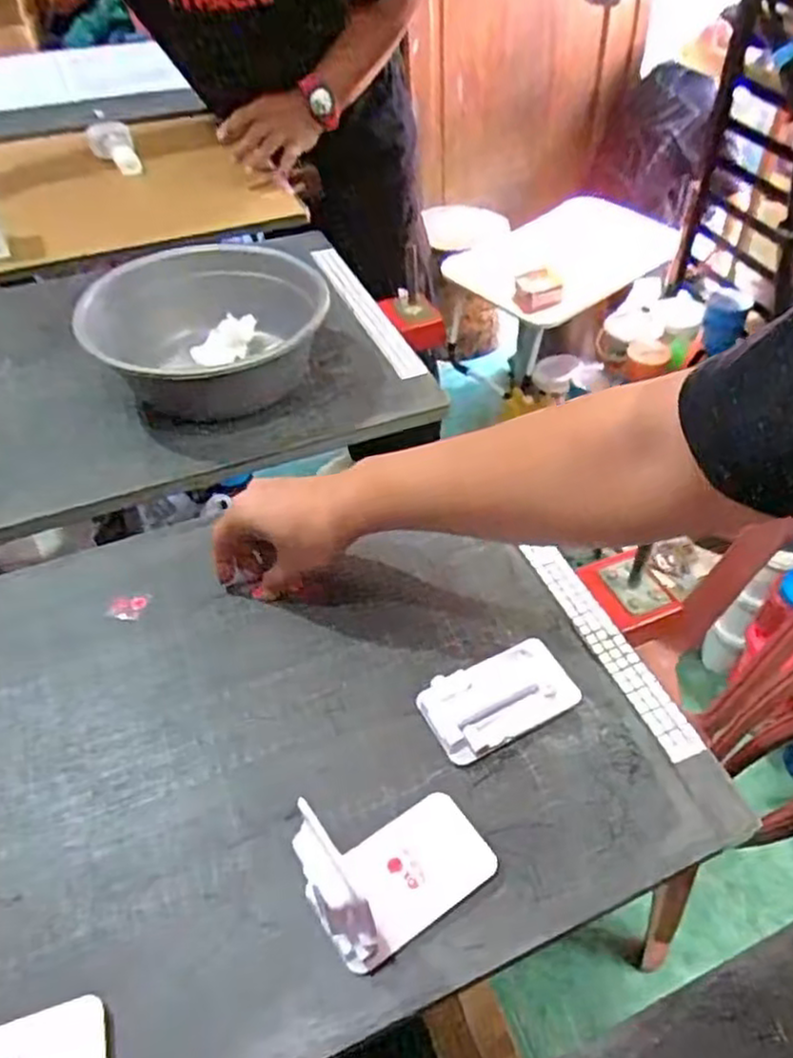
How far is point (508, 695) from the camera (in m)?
0.53
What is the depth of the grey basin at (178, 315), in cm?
76.8
